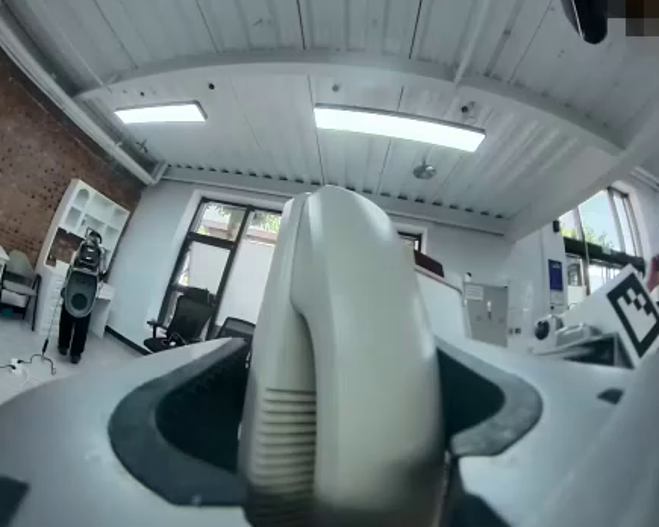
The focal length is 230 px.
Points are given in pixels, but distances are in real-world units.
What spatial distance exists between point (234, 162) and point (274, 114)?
51.57 inches

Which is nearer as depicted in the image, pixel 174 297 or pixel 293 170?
pixel 293 170

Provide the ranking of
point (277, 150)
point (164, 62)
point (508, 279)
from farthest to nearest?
1. point (508, 279)
2. point (277, 150)
3. point (164, 62)

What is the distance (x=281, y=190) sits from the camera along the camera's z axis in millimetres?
3053

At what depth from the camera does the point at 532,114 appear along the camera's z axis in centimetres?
101.3

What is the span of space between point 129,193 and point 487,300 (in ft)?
17.837

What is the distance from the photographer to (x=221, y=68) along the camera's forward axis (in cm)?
120.5

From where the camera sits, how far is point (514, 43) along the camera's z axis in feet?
2.404

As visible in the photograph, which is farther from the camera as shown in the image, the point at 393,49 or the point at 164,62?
the point at 164,62

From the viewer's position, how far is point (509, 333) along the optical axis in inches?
85.42

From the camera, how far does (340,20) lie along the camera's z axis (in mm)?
919

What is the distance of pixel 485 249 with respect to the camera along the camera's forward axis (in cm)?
284.4

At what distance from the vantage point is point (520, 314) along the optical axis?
2.216 meters

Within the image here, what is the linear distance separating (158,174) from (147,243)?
46.37 inches

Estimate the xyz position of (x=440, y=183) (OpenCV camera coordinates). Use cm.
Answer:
(132.2, -91.5, 241.0)

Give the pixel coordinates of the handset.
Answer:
[344, 396]

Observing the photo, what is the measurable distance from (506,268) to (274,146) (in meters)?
3.526

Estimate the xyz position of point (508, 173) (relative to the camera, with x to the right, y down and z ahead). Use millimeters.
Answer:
(1917, -895, 1904)
